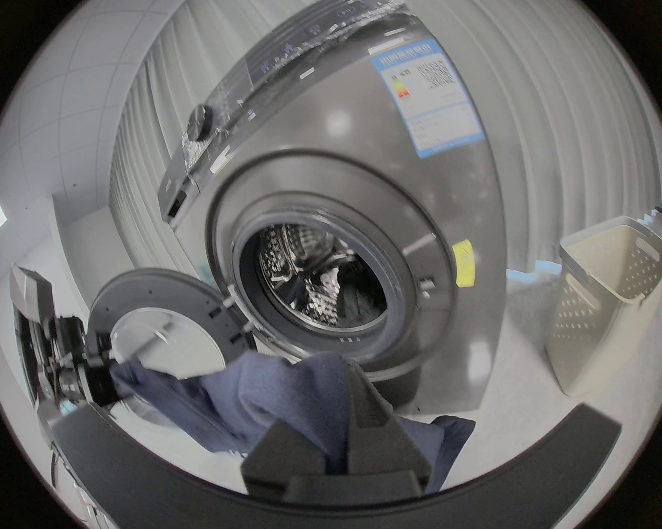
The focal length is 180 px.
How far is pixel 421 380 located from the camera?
0.940 ft

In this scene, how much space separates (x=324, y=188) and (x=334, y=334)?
0.328m

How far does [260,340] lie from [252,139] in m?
0.442

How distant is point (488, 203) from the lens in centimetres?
13.3

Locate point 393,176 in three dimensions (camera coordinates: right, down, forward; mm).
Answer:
(60, -85, 157)

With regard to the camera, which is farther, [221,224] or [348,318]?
[348,318]

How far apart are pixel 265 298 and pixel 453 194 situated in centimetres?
40.5

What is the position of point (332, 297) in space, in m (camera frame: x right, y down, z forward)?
(0.007, 0.120, 0.634)

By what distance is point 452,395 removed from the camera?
283 mm

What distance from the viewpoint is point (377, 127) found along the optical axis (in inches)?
5.46

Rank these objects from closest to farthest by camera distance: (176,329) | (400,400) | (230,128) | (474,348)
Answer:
(230,128), (474,348), (176,329), (400,400)

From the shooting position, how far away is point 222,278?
0.370m

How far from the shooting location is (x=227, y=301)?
14.38 inches

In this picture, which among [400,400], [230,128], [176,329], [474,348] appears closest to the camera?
[230,128]

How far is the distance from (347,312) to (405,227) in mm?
290

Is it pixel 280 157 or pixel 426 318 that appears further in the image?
pixel 426 318

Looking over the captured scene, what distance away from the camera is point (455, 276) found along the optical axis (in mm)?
179

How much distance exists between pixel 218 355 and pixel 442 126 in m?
0.540

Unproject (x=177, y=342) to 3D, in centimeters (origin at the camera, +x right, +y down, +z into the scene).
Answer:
(-30.6, 15.7, 26.8)

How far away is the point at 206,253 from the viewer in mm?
330

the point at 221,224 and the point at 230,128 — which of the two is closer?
the point at 230,128

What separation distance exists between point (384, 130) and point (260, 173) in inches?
6.31

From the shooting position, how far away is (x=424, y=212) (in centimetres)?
16.3
